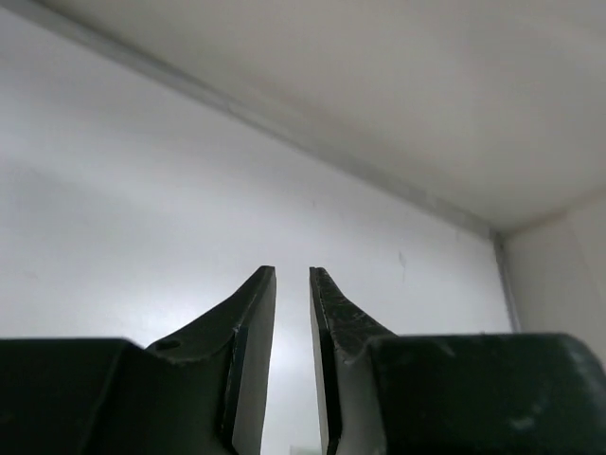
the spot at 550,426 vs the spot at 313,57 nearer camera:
The spot at 550,426
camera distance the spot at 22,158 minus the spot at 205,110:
-14.0 cm
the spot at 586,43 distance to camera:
42.2 cm
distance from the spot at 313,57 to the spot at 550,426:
50.0 cm
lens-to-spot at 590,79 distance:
46.3 cm
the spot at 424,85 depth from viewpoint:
49.4 cm
